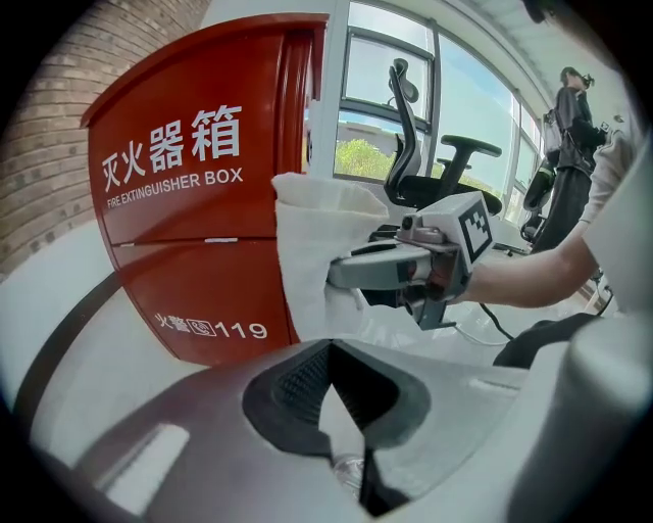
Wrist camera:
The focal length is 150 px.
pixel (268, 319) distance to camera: 19.2 cm
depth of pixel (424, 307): 15.7 cm
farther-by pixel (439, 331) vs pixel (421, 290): 25.8 cm
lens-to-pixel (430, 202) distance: 60.2 cm
